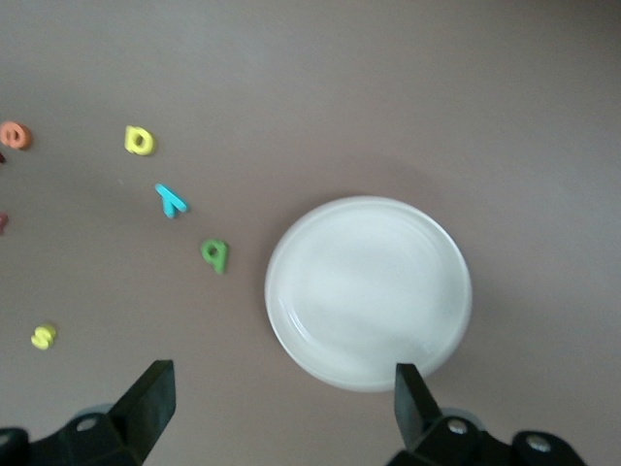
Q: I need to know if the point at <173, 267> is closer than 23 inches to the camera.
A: yep
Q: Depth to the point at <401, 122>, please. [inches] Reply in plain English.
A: Close to 14.0 inches.
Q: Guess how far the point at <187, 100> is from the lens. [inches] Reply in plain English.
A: Estimated at 14.4 inches.
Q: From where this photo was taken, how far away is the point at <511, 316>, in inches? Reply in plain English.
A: Looks like 15.2 inches.
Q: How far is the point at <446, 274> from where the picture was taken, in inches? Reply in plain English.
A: 14.5 inches, roughly.
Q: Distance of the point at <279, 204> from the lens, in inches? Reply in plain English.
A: Its depth is about 15.0 inches.
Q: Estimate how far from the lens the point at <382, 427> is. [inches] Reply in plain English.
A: Somewhere near 16.7 inches.
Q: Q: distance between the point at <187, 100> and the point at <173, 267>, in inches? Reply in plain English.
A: Estimated: 6.8 inches.
